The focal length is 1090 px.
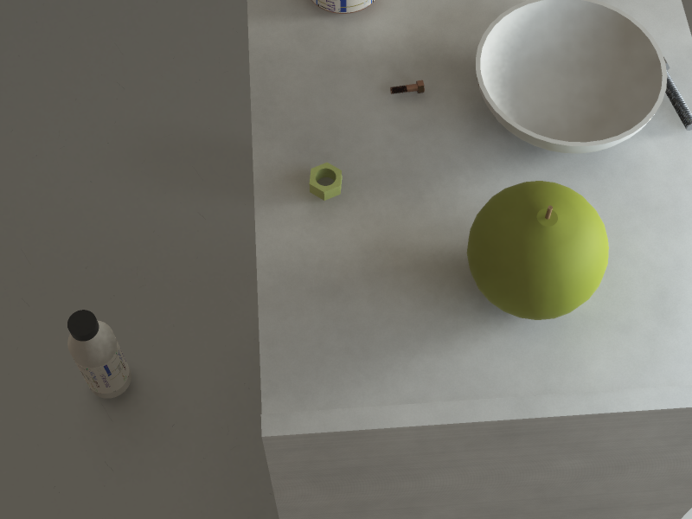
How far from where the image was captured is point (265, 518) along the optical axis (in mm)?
1177

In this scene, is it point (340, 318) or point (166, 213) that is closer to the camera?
point (340, 318)

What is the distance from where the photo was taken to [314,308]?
0.64 m

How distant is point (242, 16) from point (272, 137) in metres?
0.86

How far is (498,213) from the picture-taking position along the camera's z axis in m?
0.60

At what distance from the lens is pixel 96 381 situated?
3.940 ft

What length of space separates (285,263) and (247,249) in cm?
68.3

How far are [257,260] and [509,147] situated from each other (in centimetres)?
17.8

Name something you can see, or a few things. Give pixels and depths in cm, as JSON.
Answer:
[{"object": "bowl", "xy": [570, 74], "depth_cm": 72.1}]

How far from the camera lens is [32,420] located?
1232 mm

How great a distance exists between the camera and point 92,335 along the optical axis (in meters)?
1.13

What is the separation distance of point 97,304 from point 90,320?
17.7cm

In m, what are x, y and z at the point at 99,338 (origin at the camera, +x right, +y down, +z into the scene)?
(-0.258, 0.083, 1.143)

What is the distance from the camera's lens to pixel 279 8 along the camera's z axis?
29.71 inches

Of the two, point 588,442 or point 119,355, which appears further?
point 119,355

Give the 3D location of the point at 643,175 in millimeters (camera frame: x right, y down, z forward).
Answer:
(188, -53, 688)

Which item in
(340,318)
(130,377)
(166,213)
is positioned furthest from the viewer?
(166,213)

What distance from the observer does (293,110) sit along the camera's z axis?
71.3 cm
